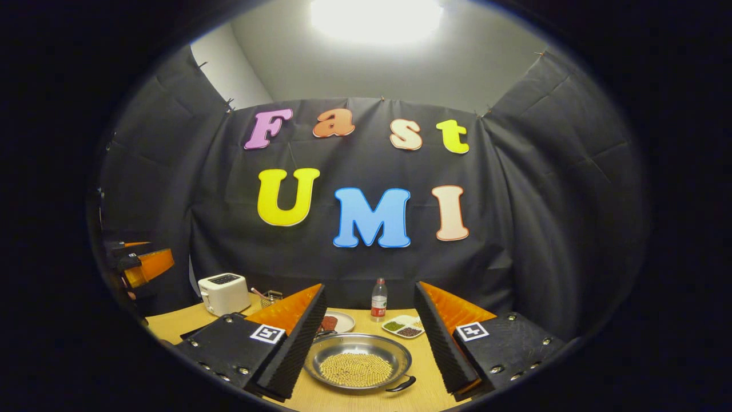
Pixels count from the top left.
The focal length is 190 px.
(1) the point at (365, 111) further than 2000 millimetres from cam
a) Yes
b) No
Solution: b)
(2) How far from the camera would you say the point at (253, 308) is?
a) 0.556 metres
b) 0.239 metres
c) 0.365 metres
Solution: a)
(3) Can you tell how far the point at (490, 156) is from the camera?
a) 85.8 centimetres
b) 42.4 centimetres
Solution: a)
